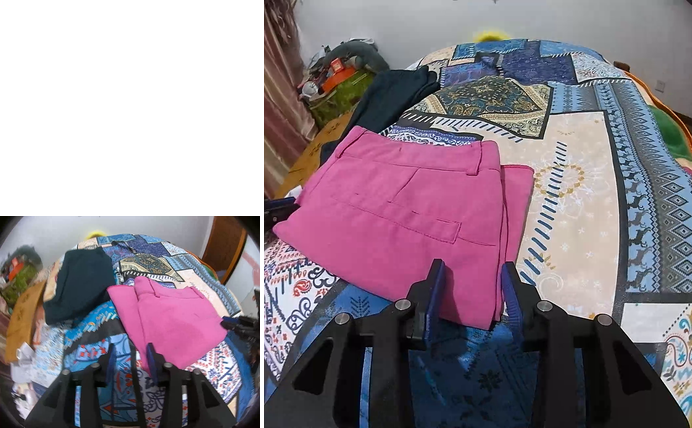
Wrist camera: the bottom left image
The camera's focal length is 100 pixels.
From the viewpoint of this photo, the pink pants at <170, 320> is 0.14 metres away.
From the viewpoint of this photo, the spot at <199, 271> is 0.33 metres away.
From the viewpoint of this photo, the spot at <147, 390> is 0.08 metres away.
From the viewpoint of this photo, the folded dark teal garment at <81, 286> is 0.26 metres away.
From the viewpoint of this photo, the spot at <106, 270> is 0.27 metres away.
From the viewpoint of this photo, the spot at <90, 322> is 0.19 metres away.
